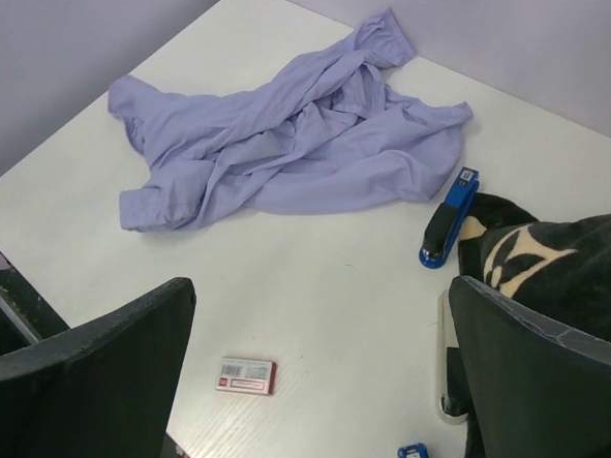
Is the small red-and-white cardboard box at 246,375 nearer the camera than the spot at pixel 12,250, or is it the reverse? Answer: the small red-and-white cardboard box at 246,375
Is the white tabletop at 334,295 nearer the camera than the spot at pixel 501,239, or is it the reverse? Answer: the spot at pixel 501,239
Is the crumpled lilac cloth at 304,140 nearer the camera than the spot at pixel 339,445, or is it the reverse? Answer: the spot at pixel 339,445
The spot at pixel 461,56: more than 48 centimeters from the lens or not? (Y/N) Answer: Y
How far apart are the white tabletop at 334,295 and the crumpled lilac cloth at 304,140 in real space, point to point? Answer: 23.1 centimeters
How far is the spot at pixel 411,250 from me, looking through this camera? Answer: 60.7 centimeters
